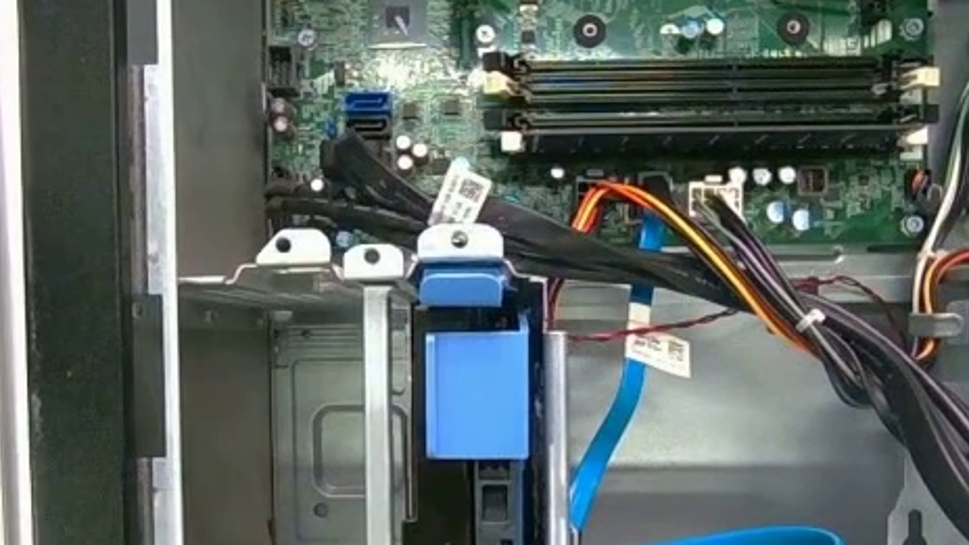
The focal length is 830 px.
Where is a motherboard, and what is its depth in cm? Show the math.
Position in the image: (554, 19)
Edge pixels: (270, 50), (928, 50)
Size in the image = 928 − 270 = 658 px
Physical size ≈ 24.3 cm
Depth = focal length × physical size ÷ size in the image = 830 × 24.3 ÷ 658 = 30.7 cm
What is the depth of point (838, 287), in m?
0.31
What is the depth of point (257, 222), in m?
0.29
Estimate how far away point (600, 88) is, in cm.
30.0
